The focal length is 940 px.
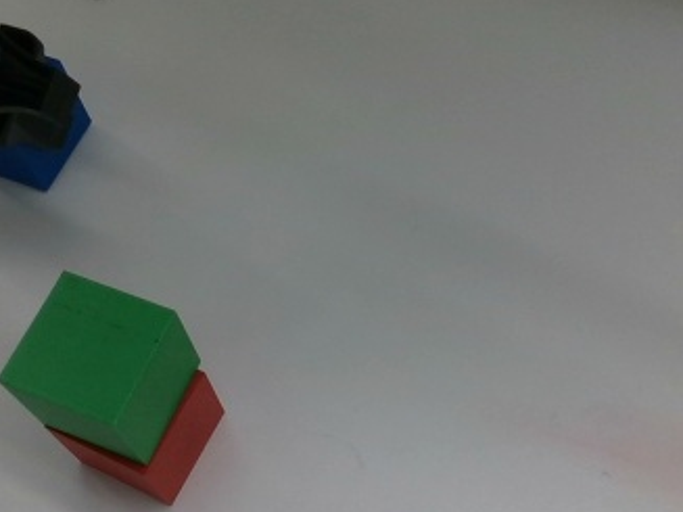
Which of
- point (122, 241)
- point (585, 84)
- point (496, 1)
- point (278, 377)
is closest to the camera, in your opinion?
point (278, 377)

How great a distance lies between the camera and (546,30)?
1.738 ft

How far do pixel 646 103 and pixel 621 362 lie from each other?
148mm

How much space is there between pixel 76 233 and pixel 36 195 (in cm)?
3.3

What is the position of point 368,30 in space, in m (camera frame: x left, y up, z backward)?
(-0.015, 0.126, -0.537)

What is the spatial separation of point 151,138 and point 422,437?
0.218m

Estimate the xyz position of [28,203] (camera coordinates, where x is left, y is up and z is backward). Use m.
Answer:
(0.164, 0.027, -0.490)

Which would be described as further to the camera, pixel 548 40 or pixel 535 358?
pixel 548 40

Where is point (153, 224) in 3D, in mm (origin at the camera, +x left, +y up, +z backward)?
(96, 16, -480)

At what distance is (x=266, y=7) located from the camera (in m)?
0.549

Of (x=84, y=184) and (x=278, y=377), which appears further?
(x=84, y=184)

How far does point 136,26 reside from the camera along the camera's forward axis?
0.546 m

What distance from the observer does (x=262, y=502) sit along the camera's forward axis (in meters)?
0.408

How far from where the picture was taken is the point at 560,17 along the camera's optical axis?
1.749ft

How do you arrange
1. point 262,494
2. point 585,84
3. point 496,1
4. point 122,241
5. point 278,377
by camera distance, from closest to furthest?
point 262,494 → point 278,377 → point 122,241 → point 585,84 → point 496,1

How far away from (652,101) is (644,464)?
19.6cm

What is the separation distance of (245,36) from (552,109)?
0.175 metres

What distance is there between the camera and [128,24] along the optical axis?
1.794ft

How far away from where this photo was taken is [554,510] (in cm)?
40.0

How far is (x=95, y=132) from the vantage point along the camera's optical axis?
0.510m

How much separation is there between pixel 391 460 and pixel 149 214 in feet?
0.586

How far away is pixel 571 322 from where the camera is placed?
44.2 cm

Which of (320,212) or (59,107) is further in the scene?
(320,212)
